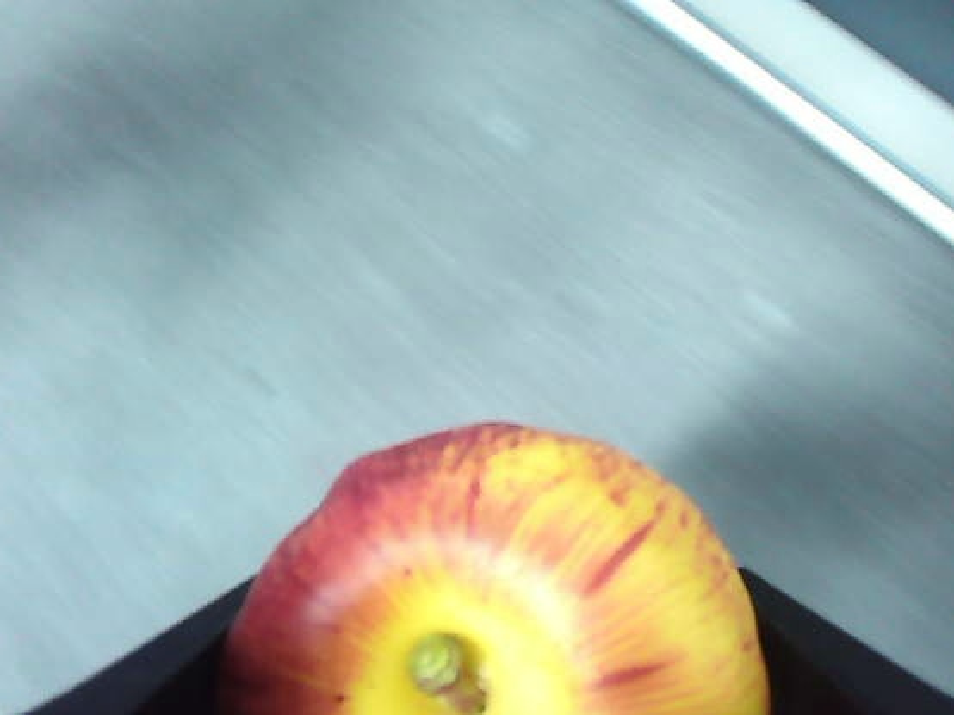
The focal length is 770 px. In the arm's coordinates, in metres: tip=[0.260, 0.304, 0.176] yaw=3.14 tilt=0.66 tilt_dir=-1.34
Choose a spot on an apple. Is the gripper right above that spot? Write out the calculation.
Apple: pixel (496, 633)
Where the gripper would land: (502, 597)
Error right in the image ≈ 0.006 m
Error up in the image ≈ -0.005 m
Image right, in the arm's axes = (cos(yaw), sin(yaw)) = (cos(3.14), sin(3.14)) = (-1.000, 0.002)
Image up, in the arm's axes = (-sin(yaw), cos(yaw)) = (-0.002, -1.000)
Move = error right × image right + error up × image up = 0.006 × (-1.000, 0.002) + (-0.005) × (-0.002, -1.000) = (-0.006, 0.005) m
Goal = tip + move = (0.260, 0.304) + (-0.006, 0.005) = (0.254, 0.309) m
Length of the move = √((-0.006)² + 0.005²) = 0.008 m
Lined up (within 0.02 m)? 0.008 < 0.02, so yes
